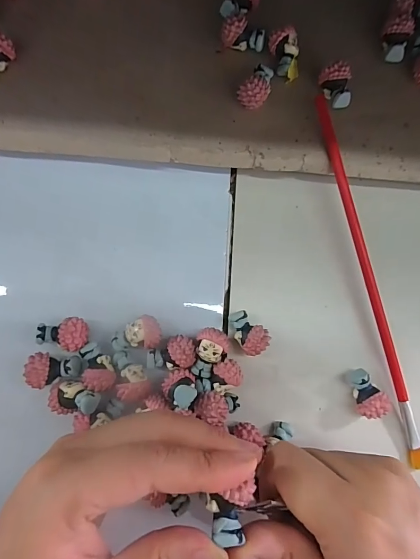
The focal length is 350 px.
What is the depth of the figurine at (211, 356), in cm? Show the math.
Edge pixels: (209, 327), (208, 391)
Actual size ≈ 3.9 cm
Apparent size = √((209 − 208)² + (391 − 327)²) = 64 px
Depth = focal length × actual size ÷ apparent size = 350 × 3.9 ÷ 64 = 21.3 cm
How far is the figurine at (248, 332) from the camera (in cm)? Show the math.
Edge pixels: (233, 312), (262, 352)
Actual size ≈ 3.1 cm
Apparent size = √((262 − 233)² + (352 − 312)²) = 49 px
Depth = focal length × actual size ÷ apparent size = 350 × 3.1 ÷ 49 = 22.1 cm
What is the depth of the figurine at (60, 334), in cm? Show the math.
Edge pixels: (36, 334), (88, 334)
Actual size ≈ 3.1 cm
Apparent size = 88 − 36 = 52 px
Depth = focal length × actual size ÷ apparent size = 350 × 3.1 ÷ 52 = 20.9 cm
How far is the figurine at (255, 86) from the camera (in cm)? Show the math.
Edge pixels: (272, 69), (242, 105)
Actual size ≈ 3.1 cm
Apparent size = √((272 − 242)² + (105 − 69)²) = 47 px
Depth = focal length × actual size ÷ apparent size = 350 × 3.1 ÷ 47 = 23.1 cm
